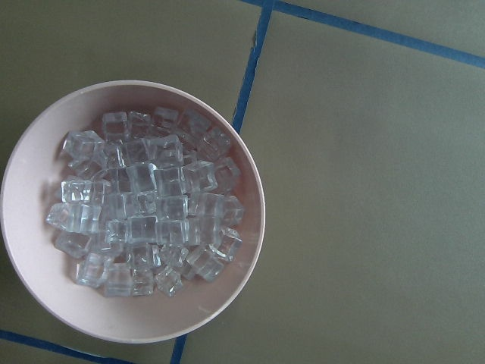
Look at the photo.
**Question:** Is the ice seen at (199, 176)'s width under 1.2 cm? Yes or no?
**Answer:** No.

